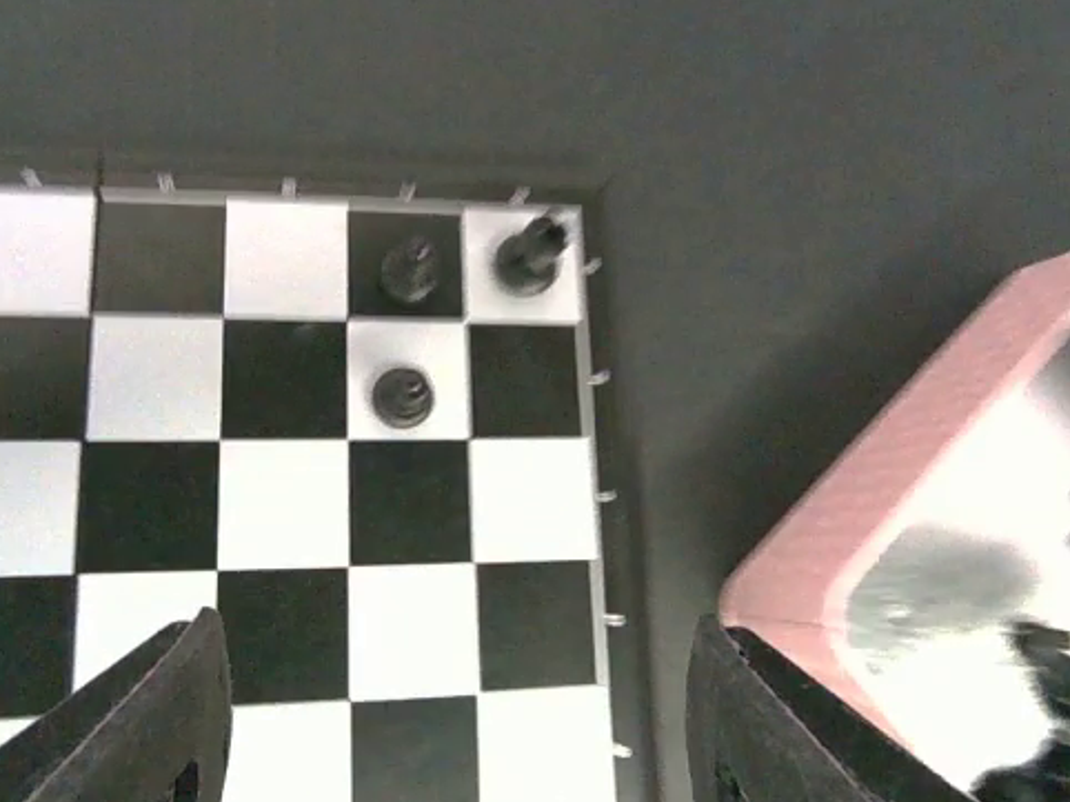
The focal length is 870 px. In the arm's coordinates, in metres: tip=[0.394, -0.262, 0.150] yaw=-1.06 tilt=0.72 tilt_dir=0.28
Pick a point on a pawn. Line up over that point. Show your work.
Pawn: pixel (529, 254)
Going straight down, the gripper lands at: (364, 629)
Error right in the picture ≈ 0.037 m
Error up in the picture ≈ 0.092 m
Picture right, in the arm's axes = (cos(yaw), sin(yaw)) = (cos(-1.06), sin(-1.06)) = (0.489, -0.872)
Picture up, in the arm's axes = (-sin(yaw), cos(yaw)) = (0.872, 0.489)
Move = error right · picture right + error up · picture up = 0.037 · (0.489, -0.872) + 0.092 · (0.872, 0.489) = (0.098, 0.013) m
New position = tip + move = (0.394, -0.262) + (0.098, 0.013) = (0.492, -0.249) m
Distance to move = √(0.098² + 0.013²) = 0.099 m
Lined up to begin with (within 0.02 m)? 0.099 ≥ 0.02, so no
